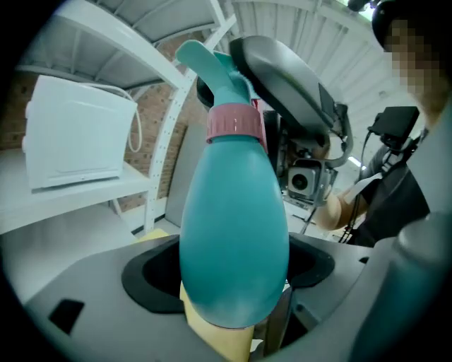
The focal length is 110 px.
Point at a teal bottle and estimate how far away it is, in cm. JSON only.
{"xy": [234, 243], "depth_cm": 5.3}
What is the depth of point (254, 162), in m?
0.070
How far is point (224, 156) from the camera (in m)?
0.069
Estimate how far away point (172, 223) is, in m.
1.493
